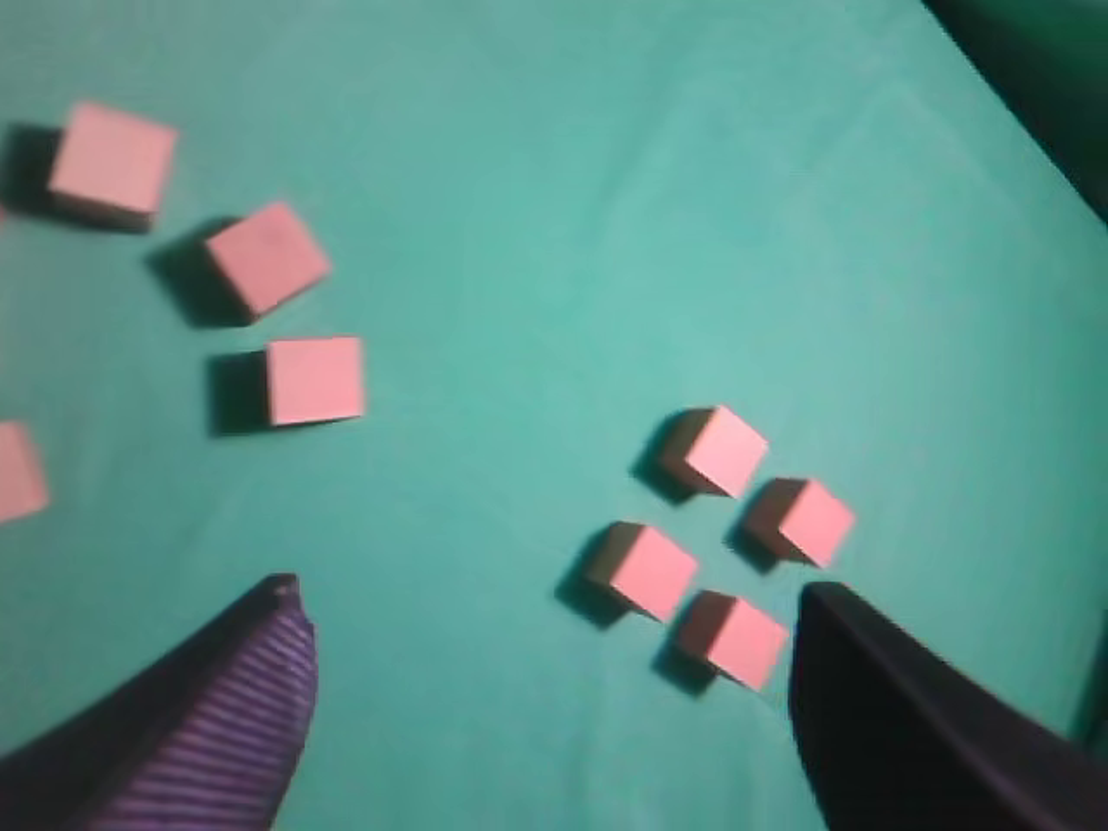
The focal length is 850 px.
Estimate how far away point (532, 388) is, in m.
0.371
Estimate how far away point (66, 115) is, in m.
0.313
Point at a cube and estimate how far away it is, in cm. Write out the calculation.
Location: (12, 471)
Endpoints: (24, 426), (24, 515)
Size in the image = 515 - 426 = 89 px
True size: about 3.1 cm
Distance = focal length * true size / size in the image = 850 * 3.1 / 89 = 29.6 cm
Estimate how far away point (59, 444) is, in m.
0.303
